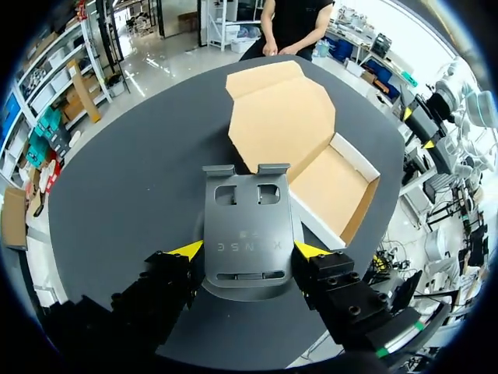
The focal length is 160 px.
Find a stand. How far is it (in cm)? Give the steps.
Pixel: (247, 229)
Edge pixels: (204, 231), (294, 232)
Apparent span = √((294 - 204)² + (232 - 231)²) = 90 px
True span ≈ 5.6 cm
Distance = focal length × true span / apparent span = 160 × 5.6 / 90 = 10.0 cm
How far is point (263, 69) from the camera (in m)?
0.223
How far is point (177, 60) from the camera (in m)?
1.978
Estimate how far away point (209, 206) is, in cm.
10.0
